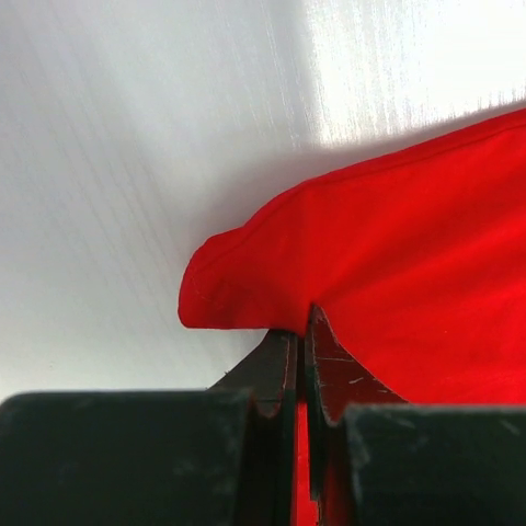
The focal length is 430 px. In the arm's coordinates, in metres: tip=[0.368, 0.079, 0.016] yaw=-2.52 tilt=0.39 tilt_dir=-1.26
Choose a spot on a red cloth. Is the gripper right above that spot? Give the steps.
Red cloth: at (471, 260)
Spot straight below the gripper: (302, 317)
Gap right in the image ≈ 0.056 m
Gap up in the image ≈ 0.020 m
Image right, in the arm's axes = (cos(yaw), sin(yaw)) = (cos(-2.52), sin(-2.52)) = (-0.813, -0.582)
Image up, in the arm's axes = (-sin(yaw), cos(yaw)) = (0.582, -0.813)
Move = gap right × image right + gap up × image up = 0.056 × (-0.813, -0.582) + 0.020 × (0.582, -0.813) = (-0.034, -0.049) m
New position = tip + move = (0.368, 0.079) + (-0.034, -0.049) = (0.334, 0.030) m
Distance to move = √((-0.034)² + (-0.049)²) = 0.060 m
Lined up (within 0.02 m)? 0.060 ≥ 0.02, so no
